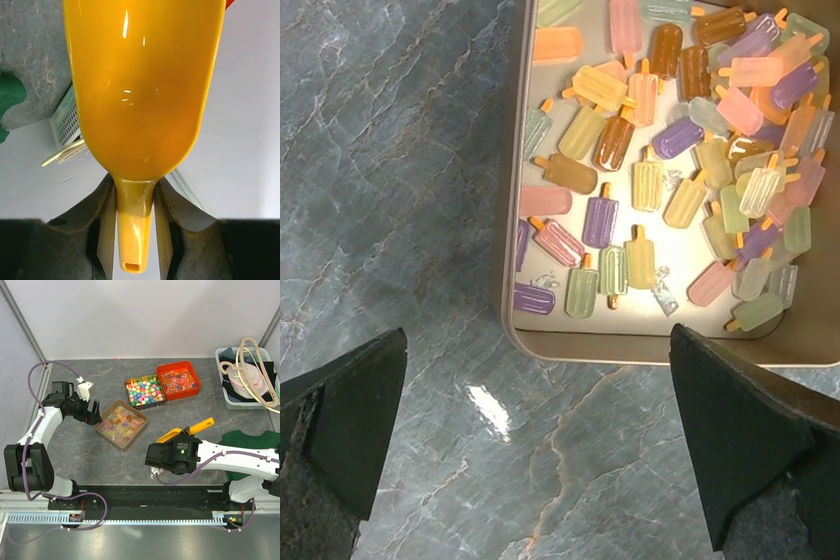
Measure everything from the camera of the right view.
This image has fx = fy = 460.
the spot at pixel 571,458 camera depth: 0.270 metres
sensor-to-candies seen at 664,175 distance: 0.255 metres
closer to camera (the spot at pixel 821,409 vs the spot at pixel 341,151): the spot at pixel 821,409
